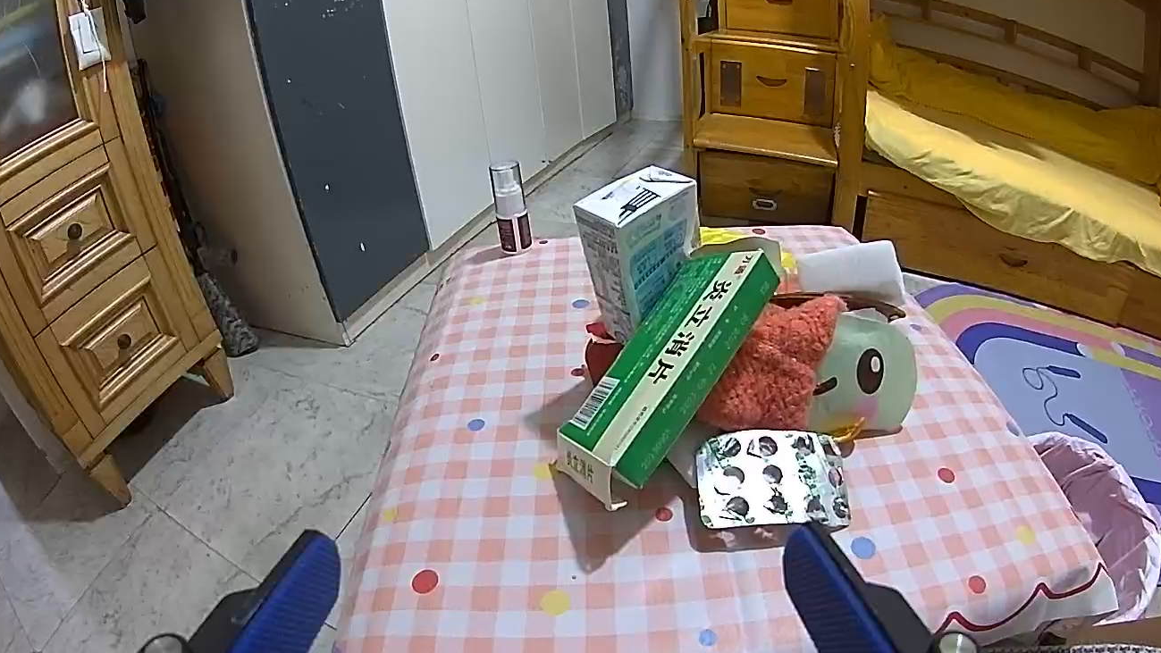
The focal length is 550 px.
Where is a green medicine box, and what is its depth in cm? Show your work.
Position in the image: (665, 370)
Endpoints: (580, 486), (758, 248)
Apparent span = sqrt((758 - 580)^2 + (486 - 248)^2) = 297 px
Real span ≈ 15.6 cm
Distance = focal length * real span / apparent span = 550 * 15.6 / 297 = 28.9 cm
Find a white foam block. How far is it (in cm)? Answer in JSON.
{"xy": [848, 268], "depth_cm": 31.2}
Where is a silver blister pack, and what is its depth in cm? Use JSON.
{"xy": [774, 477], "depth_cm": 27.8}
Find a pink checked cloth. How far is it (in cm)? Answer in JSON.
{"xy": [492, 539], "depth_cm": 29.6}
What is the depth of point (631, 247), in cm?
30.0
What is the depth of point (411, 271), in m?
1.42
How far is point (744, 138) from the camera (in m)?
1.40
